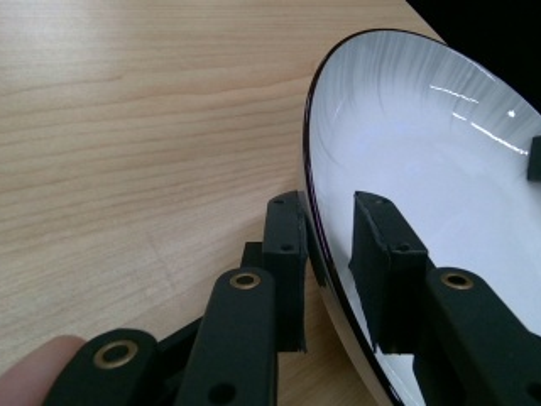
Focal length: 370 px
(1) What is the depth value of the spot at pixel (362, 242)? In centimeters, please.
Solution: roughly 9.2 cm
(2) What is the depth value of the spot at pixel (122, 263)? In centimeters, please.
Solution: roughly 14.4 cm
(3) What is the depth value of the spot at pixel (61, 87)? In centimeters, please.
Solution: roughly 17.8 cm
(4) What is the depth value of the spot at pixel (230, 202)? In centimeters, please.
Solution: roughly 17.6 cm
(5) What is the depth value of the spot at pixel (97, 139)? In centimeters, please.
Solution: roughly 16.9 cm
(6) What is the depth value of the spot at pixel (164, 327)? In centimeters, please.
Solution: roughly 13.7 cm
